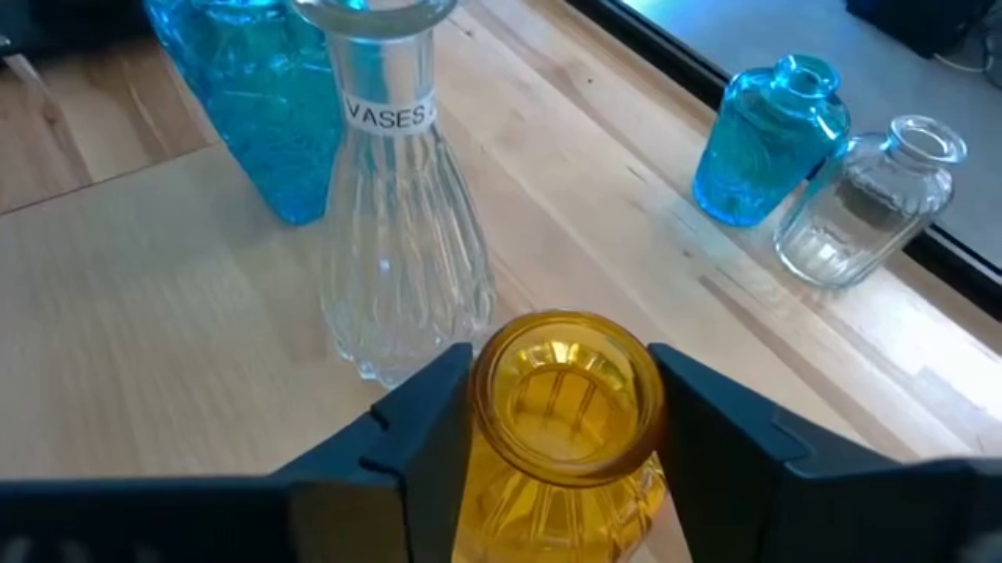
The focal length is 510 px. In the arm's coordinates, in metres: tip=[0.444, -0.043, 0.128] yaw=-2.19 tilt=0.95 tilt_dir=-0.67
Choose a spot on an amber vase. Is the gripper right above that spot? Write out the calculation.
Amber vase: pixel (565, 415)
Where the gripper would land: (559, 370)
Offset right in the image ≈ 0.001 m
Offset up in the image ≈ -0.010 m
Image right, in the arm's axes = (cos(yaw), sin(yaw)) = (cos(-2.19), sin(-2.19)) = (-0.580, -0.814)
Image up, in the arm's axes = (-sin(yaw), cos(yaw)) = (0.814, -0.580)
Move = offset right × image right + offset up × image up = 0.001 × (-0.580, -0.814) + (-0.010) × (0.814, -0.580) = (-0.009, 0.005) m
New position = tip + move = (0.444, -0.043) + (-0.009, 0.005) = (0.435, -0.038) m
Distance to move = √((-0.009)² + 0.005²) = 0.010 m
Lined up (within 0.02 m)? 0.010 < 0.02, so yes
